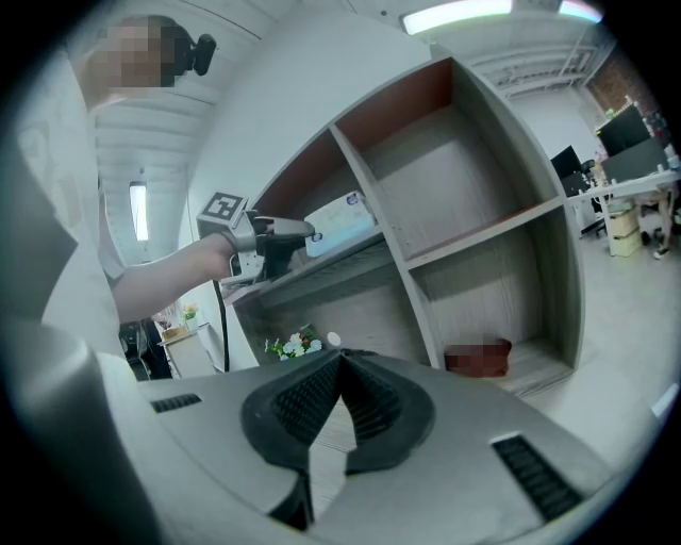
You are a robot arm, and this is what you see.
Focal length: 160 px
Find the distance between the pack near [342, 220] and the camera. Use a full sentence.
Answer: The distance between the lens and the pack near [342, 220] is 282 mm.
